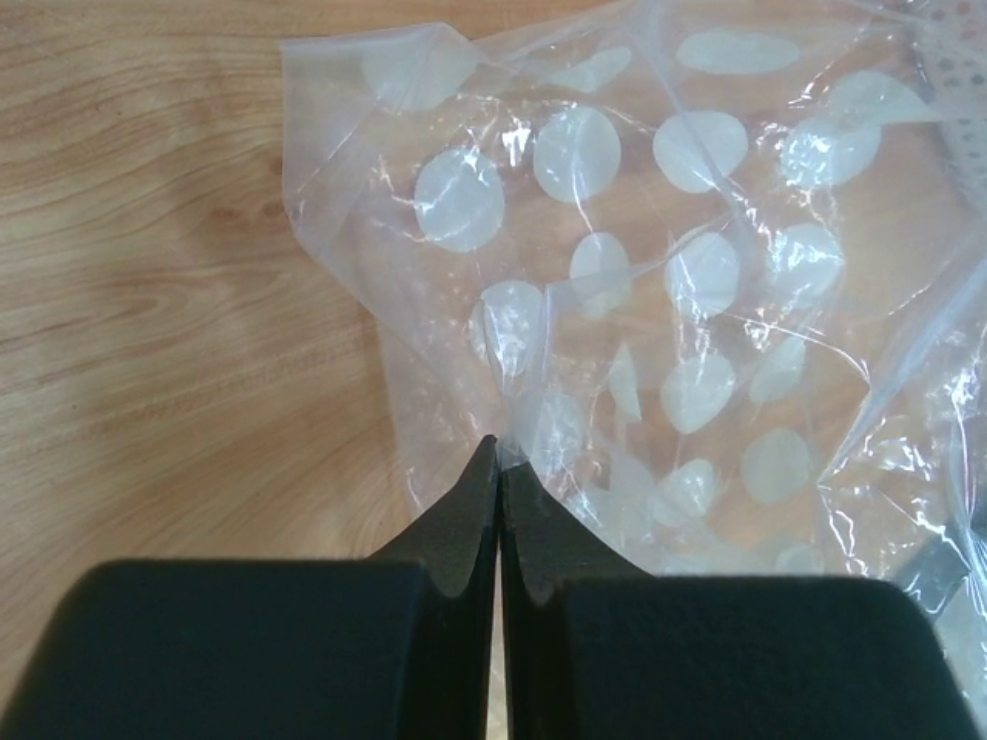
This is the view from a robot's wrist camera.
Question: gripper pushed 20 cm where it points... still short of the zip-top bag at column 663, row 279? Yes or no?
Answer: no

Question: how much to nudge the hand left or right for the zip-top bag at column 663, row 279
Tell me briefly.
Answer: From here, 6.3 cm right.

